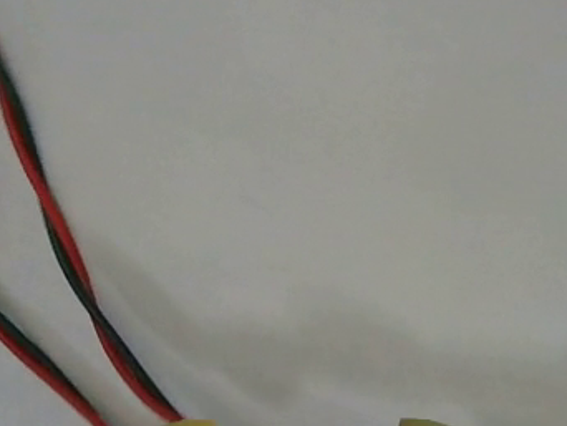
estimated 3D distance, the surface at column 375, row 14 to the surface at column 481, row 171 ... 5cm.
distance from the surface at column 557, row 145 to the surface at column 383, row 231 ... 5cm.
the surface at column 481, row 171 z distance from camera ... 16cm.
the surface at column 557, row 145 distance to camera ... 15cm.
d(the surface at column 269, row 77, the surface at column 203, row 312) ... 7cm.
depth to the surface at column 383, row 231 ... 17cm.
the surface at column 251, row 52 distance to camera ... 17cm.
